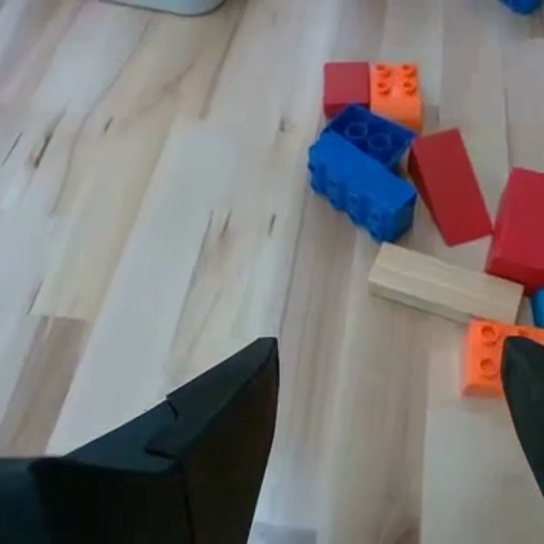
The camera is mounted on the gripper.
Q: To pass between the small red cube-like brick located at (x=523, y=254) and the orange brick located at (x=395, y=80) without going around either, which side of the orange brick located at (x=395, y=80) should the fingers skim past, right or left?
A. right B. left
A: A
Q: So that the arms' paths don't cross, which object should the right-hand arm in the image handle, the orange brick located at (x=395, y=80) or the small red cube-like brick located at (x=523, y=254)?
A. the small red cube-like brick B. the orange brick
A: A
